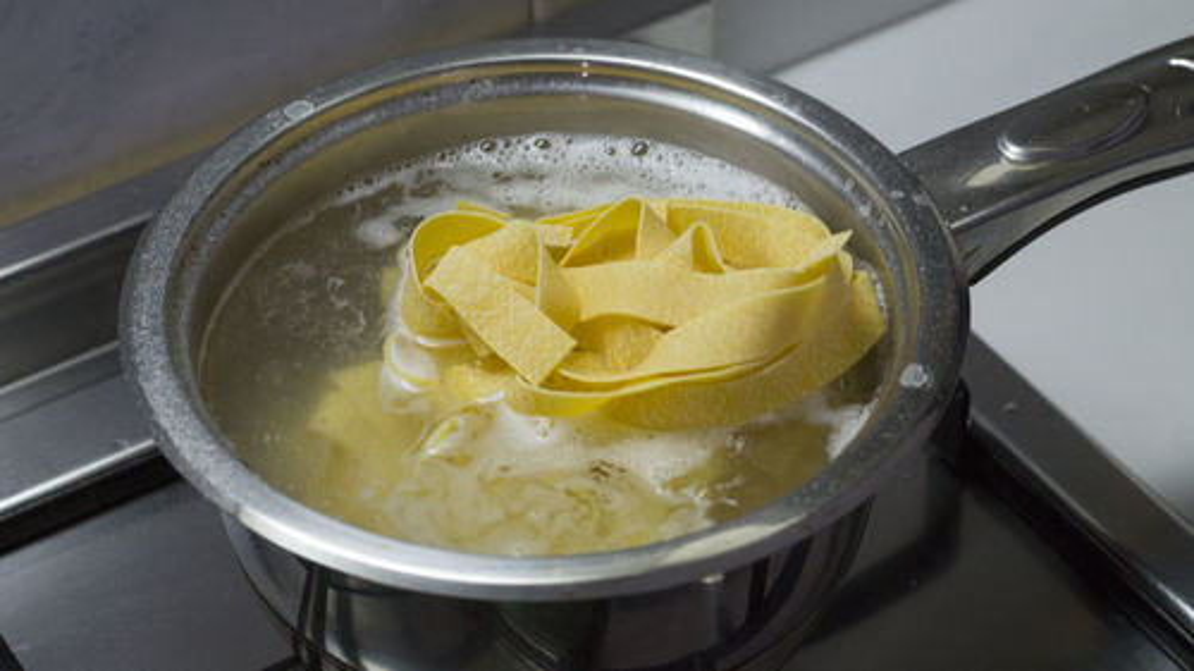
Is the pot rim @ 550,571 nearer the camera than the curled pasta ribbon @ 641,309, or is it the reverse? Tell me briefly. Answer: Looks like the pot rim.
Is pixel 1130,571 nearer the camera than pixel 259,91, or is it the reverse? Tell me briefly. Answer: Looks like pixel 1130,571.
Is pixel 1023,402 nearer the camera than pixel 786,524, or is it the reverse? Tell me briefly. Answer: Looks like pixel 786,524.
